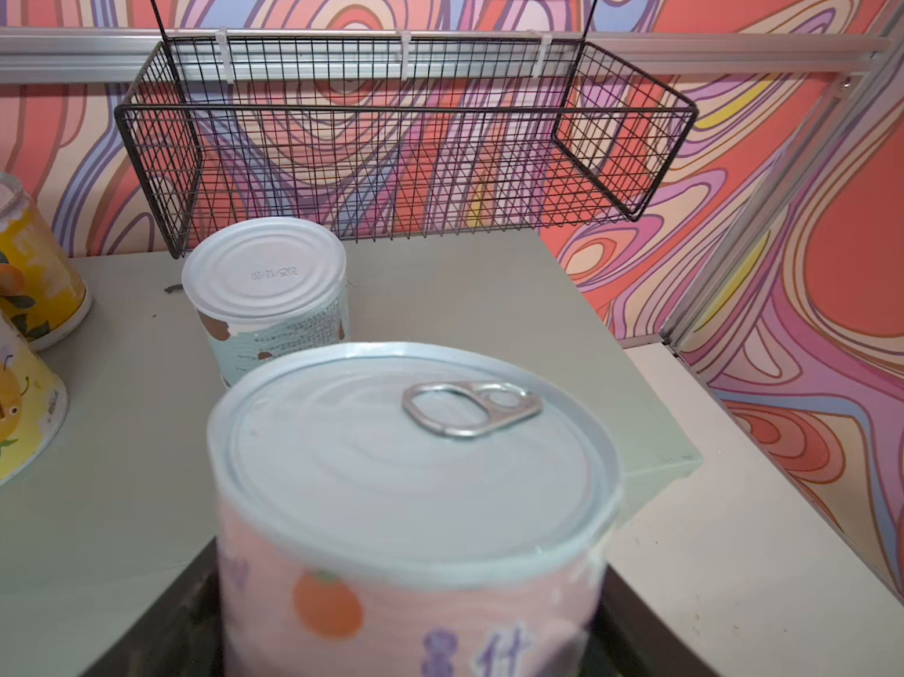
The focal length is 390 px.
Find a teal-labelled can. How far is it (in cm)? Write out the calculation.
Position in the image: (266, 283)
Edge pixels: (200, 318), (346, 258)
Apparent size = √((346 − 200)² + (318 − 258)²) = 158 px
Real size ≈ 6.9 cm
Distance from the camera = focal length × real size ÷ apparent size = 390 × 6.9 ÷ 158 = 17.0 cm
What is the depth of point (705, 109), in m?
0.490
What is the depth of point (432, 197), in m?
0.487
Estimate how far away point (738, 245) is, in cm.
63.6
